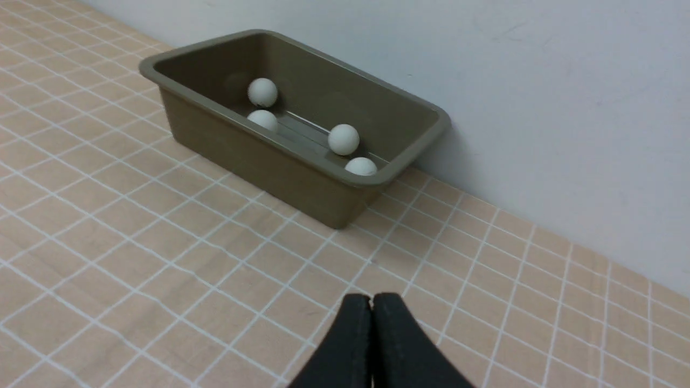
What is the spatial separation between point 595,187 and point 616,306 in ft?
0.444

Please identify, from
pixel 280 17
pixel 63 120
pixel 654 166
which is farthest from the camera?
pixel 280 17

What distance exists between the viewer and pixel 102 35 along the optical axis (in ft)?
2.475

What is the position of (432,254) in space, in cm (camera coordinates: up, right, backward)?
(-5.6, 8.3, -53.0)

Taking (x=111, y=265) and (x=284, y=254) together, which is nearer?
(x=111, y=265)

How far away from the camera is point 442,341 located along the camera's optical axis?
438mm

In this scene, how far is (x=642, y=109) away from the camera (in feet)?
1.661

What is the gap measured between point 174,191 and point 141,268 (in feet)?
0.363

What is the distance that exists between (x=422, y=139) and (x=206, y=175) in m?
0.242

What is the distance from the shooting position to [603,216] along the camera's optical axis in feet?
1.908

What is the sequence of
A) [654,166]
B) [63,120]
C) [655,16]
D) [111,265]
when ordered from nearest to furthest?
[111,265], [655,16], [654,166], [63,120]

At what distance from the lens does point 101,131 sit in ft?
1.842

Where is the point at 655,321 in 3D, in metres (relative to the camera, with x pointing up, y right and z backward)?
(-0.129, 0.323, -0.529)

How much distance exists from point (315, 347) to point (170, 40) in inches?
23.48

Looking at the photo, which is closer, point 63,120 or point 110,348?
point 110,348

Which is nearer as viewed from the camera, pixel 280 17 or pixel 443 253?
pixel 443 253

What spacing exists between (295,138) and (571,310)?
38.9 cm

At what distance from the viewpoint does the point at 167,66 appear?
546mm

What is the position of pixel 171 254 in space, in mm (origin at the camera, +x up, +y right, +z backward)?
(-46, -167, -443)

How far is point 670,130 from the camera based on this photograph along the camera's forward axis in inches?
19.82

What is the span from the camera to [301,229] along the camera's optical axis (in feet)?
1.675

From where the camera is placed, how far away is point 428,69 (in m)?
0.597

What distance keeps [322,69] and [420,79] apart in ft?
0.432
